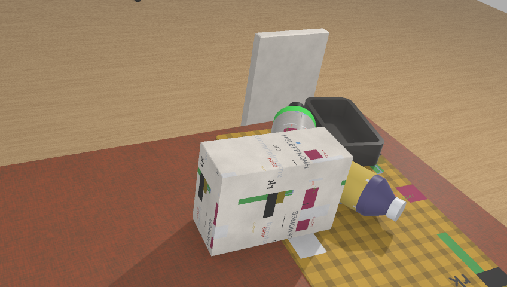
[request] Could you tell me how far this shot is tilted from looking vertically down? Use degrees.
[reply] 57 degrees
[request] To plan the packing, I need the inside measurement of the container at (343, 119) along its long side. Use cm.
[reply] 13.5 cm
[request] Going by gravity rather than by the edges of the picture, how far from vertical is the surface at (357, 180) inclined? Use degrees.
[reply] 53 degrees
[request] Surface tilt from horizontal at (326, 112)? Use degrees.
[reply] 90 degrees
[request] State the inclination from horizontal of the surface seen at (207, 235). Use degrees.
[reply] 90 degrees
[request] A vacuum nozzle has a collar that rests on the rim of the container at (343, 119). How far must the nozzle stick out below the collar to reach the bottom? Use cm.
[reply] 3.3 cm
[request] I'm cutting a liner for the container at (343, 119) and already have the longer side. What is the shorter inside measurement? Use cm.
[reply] 7.5 cm
